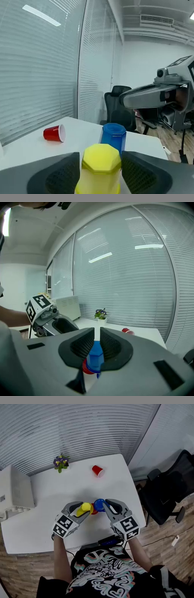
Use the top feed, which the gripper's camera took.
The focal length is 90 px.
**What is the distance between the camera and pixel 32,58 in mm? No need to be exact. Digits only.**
353

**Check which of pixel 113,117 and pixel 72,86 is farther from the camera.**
pixel 113,117

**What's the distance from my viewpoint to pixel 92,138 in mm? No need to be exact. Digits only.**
360

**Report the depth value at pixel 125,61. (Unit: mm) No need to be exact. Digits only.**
2506

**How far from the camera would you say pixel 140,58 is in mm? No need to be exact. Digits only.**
2368

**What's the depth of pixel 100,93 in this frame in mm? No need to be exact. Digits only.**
1204

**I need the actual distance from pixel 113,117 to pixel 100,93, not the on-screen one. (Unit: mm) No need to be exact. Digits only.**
378

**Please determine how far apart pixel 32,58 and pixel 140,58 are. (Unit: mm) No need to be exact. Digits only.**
2757

